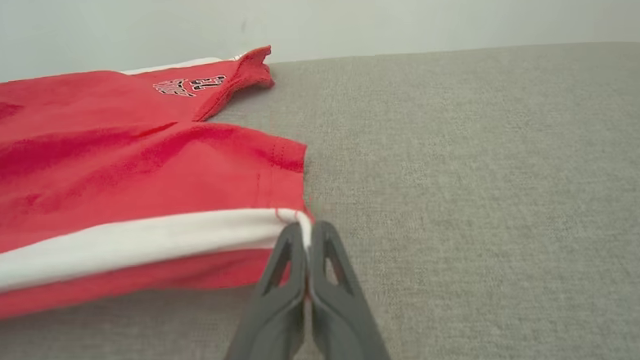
**Question:** Does the garment located at (x=43, y=177) lie beyond 4 in of the camera?
**Answer:** yes

**Question:** For this photo, is the point at (x=585, y=58) or the point at (x=535, y=206) closer to the camera?
**Answer:** the point at (x=535, y=206)

**Question:** How far is the point at (x=159, y=144) from where the picture was taken? [inches] Roughly is fine.
**Answer:** 9 in

**Question:** What's the camera's distance to the point at (x=207, y=140)? [inches] Roughly is fine.
**Answer:** 10 in

**Question:** How far into the scene is the point at (x=609, y=135), counting from the camera? [inches] Roughly is fine.
**Answer:** 10 in

**Question:** So which is further, the point at (x=260, y=125) or the point at (x=569, y=69)?
**Answer:** the point at (x=569, y=69)

